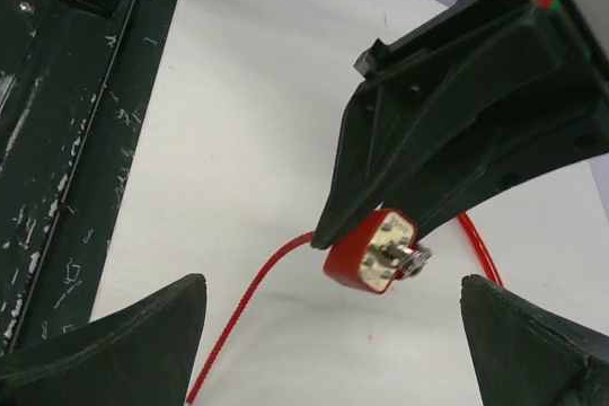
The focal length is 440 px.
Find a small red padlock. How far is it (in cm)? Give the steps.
Pixel: (359, 263)
Opposite edges: (343, 284), (412, 223)
Size in the image = sqrt((412 - 343)^2 + (284 - 223)^2) = 92 px
Actual size: about 3.7 cm
Depth = focal length * actual size / size in the image = 440 * 3.7 / 92 = 17.7 cm
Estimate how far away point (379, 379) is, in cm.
40.4
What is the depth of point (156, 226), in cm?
37.2
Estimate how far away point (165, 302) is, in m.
0.12
